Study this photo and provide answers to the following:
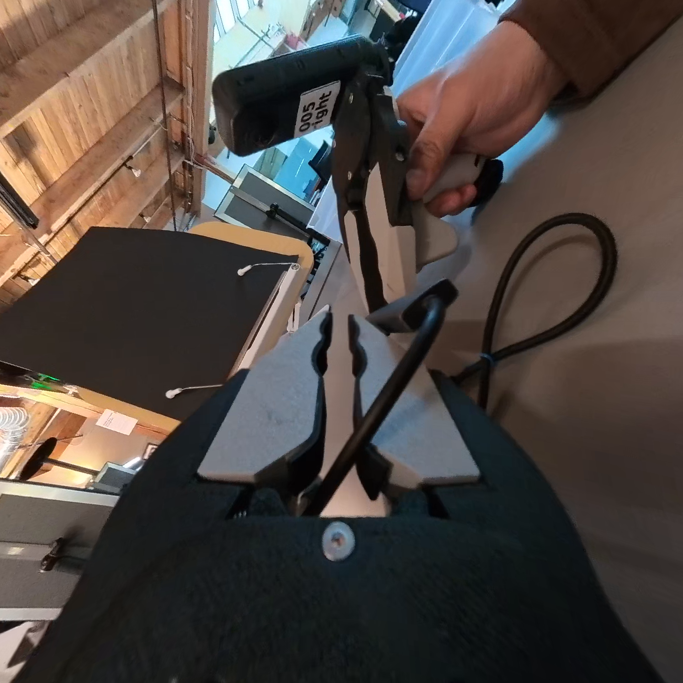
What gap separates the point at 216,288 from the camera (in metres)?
0.438

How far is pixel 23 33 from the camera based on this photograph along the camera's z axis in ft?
7.884

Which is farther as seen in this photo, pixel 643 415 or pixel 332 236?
pixel 332 236

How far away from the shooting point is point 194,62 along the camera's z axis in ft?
13.296

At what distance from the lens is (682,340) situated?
0.094 m

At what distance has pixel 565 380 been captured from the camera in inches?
4.69

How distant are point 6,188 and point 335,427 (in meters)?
3.793

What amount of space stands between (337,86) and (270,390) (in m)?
0.204

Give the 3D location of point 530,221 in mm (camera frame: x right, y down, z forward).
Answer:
(118, -75, 179)

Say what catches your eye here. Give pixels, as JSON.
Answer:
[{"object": "thicker black cable", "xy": [554, 281]}, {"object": "blue tie", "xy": [484, 356]}]

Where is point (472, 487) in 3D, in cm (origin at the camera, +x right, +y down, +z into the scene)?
(2.8, 3.2, 6.2)

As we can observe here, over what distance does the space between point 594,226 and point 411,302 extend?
0.090m

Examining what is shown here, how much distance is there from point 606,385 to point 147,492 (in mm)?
147

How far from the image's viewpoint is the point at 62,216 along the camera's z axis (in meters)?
3.395

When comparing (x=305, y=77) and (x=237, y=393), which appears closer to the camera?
(x=237, y=393)

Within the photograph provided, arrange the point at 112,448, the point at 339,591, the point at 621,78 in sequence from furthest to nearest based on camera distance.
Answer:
the point at 112,448 → the point at 621,78 → the point at 339,591

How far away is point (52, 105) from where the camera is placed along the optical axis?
2.917 metres

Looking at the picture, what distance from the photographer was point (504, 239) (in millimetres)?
193
